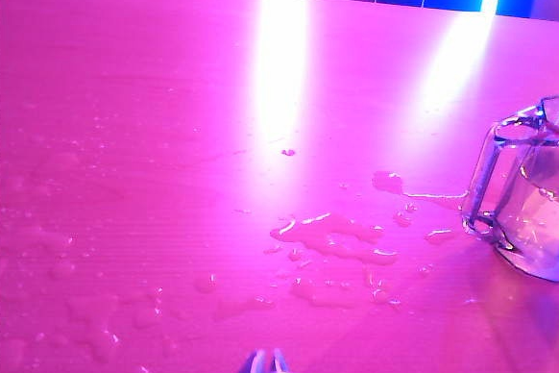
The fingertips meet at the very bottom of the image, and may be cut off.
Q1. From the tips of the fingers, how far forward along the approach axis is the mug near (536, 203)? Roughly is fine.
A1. 168 millimetres forward.

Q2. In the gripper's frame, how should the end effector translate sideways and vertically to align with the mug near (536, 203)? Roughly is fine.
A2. Go 146 millimetres to the right and 54 millimetres down.

